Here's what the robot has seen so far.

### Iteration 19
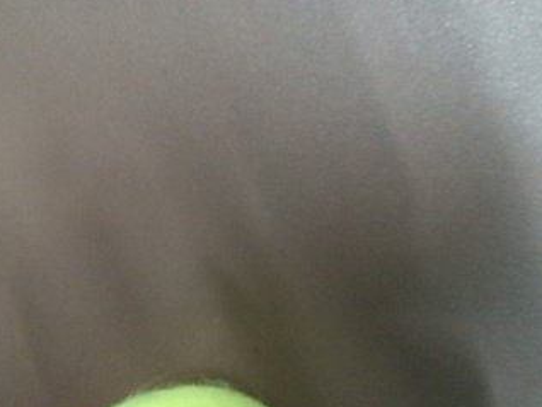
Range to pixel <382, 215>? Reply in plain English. Roughly 0.155 m.
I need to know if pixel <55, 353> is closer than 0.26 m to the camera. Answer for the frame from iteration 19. Yes.
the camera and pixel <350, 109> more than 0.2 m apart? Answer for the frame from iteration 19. No.

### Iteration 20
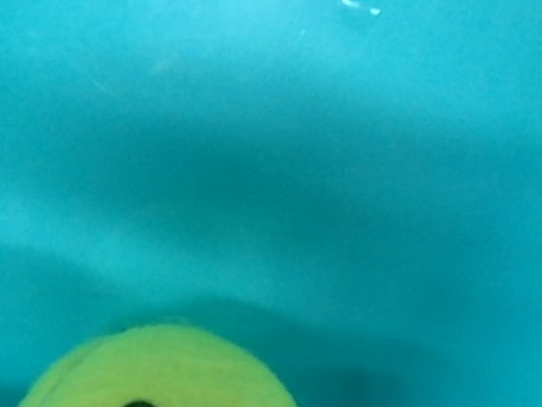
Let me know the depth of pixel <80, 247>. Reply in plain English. That's 0.173 m.
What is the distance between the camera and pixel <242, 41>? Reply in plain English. Approximately 0.164 m.
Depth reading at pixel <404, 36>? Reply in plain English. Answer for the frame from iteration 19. I'd estimate 0.147 m.
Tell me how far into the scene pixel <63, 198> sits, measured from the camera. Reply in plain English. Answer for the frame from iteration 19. Somewhere near 0.168 m.
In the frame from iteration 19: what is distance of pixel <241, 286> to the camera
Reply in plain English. Around 0.164 m.
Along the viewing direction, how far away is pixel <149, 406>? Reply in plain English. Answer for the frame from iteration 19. It's roughly 0.133 m from the lens.
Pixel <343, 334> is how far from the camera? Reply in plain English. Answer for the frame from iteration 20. Roughly 0.188 m from the viewpoint.
